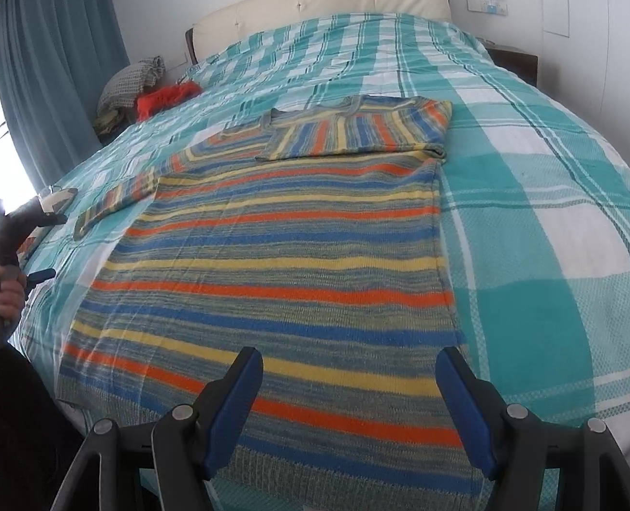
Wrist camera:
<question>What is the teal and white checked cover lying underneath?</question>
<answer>The teal and white checked cover is under a striped knit garment.</answer>
<question>Checking: how far is the spot at (339, 274) from my camera right now? Answer in cm. Just the number.</question>
<answer>20.0</answer>
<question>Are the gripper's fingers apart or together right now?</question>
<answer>Apart, so it's open.</answer>
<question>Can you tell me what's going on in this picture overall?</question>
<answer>A bedroom is seen from behind a black gripper with two blue-padded fingers. A striped knit top is laid out on a bed with a teal and white checked cover, one of its sleeves folded across it. A blue curtain hangs to the left, and part of a hand holding a dark device shows at the left edge.</answer>
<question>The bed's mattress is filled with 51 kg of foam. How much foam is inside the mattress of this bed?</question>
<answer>The mattress is filled with 51 kg of foam.</answer>
